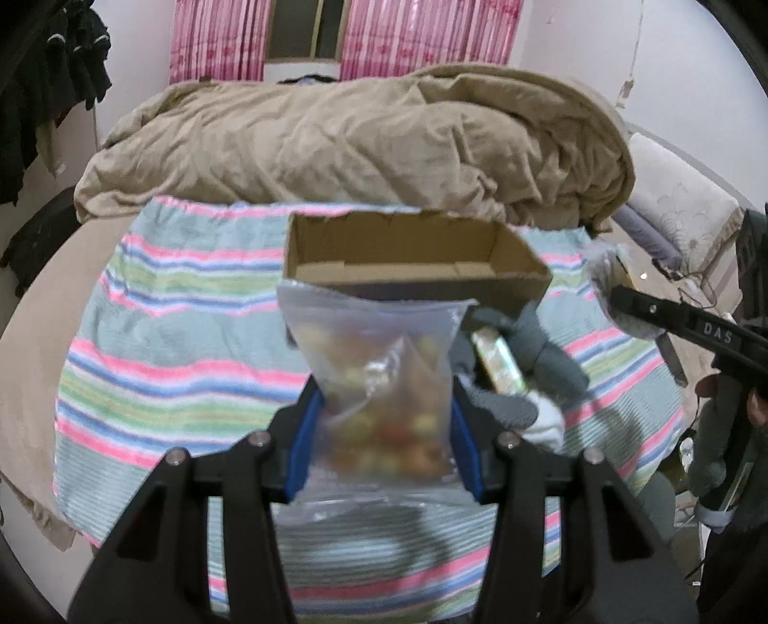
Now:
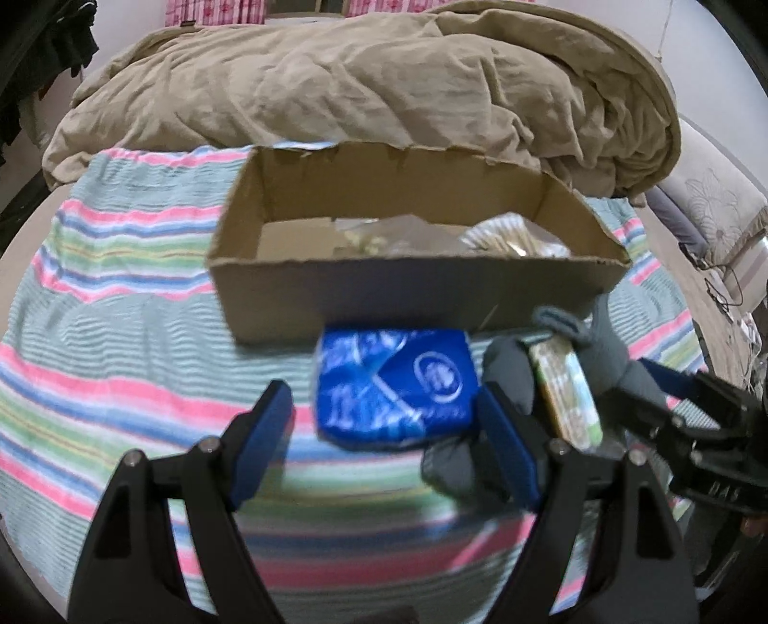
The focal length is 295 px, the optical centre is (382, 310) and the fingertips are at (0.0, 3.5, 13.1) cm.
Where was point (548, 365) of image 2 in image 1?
[483, 344]
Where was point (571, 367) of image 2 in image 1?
[500, 346]
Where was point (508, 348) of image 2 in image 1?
[458, 336]
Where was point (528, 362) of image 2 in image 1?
[470, 343]
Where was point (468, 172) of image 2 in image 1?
[436, 226]
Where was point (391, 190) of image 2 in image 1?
[383, 241]
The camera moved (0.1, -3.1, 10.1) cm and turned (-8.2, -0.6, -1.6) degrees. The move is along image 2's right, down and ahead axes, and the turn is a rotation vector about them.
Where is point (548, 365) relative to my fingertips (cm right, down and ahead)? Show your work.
Match in image 1: (483, 344)
Lens distortion: too large to triangulate
Depth by eye ≈ 12.8 cm
Right of the camera ≈ 8.3 cm
Down from the camera ≈ 2.7 cm
Offset = (right, down, depth) - fingertips = (8.3, 2.7, 12.8) - (0.0, 3.5, 13.1) = (8.3, -0.8, -0.3) cm
Would closing now pinch that exact spot? no
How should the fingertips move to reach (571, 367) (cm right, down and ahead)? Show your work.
Match in image 1: (500, 346)
Lens distortion: too large to triangulate
Depth by eye ≈ 12.3 cm
Right of the camera ≈ 9.5 cm
Down from the camera ≈ 2.8 cm
Offset = (right, down, depth) - fingertips = (9.5, 2.8, 12.3) - (0.0, 3.5, 13.1) = (9.5, -0.7, -0.8) cm
Would closing now pinch that exact spot? no
